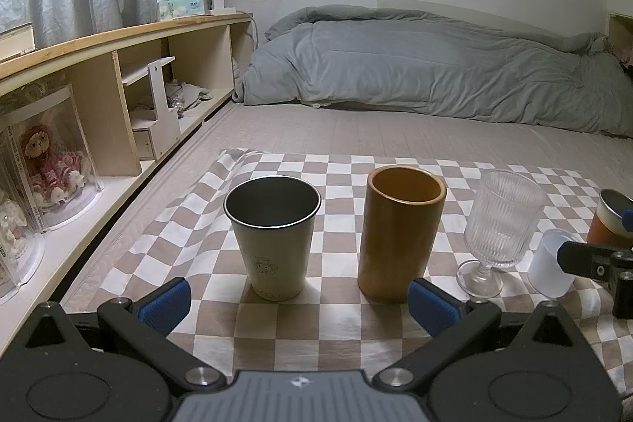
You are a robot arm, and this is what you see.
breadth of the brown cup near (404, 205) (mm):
65
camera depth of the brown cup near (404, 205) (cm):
25.1
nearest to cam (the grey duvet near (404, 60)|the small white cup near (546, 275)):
small white cup
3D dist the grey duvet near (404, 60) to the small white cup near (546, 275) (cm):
96.9
